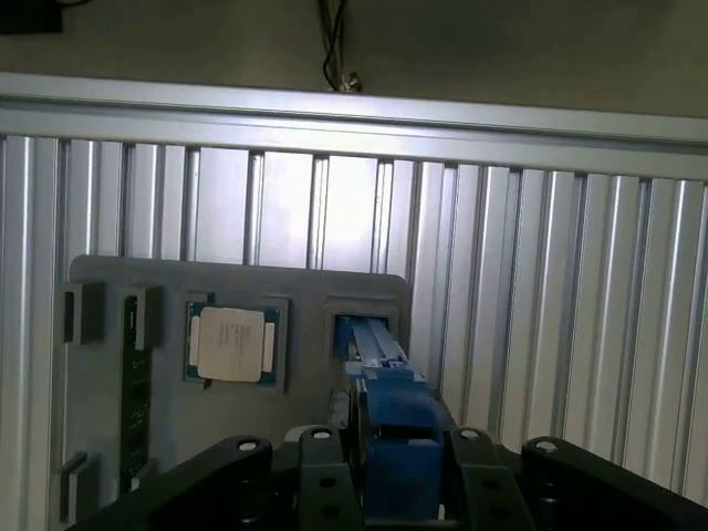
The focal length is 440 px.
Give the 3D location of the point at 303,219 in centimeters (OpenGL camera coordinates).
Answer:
(-3.0, 3.1, -26.5)

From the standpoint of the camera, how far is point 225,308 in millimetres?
251

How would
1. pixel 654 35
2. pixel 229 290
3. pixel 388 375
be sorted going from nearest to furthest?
pixel 388 375, pixel 229 290, pixel 654 35

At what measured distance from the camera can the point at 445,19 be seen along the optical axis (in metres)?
1.048

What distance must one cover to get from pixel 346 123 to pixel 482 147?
0.084m

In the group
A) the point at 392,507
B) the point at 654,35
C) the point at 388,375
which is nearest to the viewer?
the point at 392,507

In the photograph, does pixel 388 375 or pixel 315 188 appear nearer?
pixel 388 375

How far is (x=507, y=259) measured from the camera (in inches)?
10.55

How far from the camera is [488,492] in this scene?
0.264 ft

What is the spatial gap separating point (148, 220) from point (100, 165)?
0.147 feet

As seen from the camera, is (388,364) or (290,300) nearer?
(388,364)

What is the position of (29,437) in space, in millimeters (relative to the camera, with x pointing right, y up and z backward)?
(-205, -106, -272)

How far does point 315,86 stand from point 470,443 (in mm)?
1082

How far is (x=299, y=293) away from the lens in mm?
262

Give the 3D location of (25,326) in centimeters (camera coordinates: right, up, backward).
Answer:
(-20.4, -3.5, -26.8)

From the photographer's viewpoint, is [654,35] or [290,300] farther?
[654,35]

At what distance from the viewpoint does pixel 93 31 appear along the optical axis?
3.466ft

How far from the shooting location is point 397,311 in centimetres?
25.0

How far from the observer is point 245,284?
0.857ft

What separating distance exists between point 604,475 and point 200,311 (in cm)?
21.8

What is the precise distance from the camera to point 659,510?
77 mm

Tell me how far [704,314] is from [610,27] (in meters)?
1.079
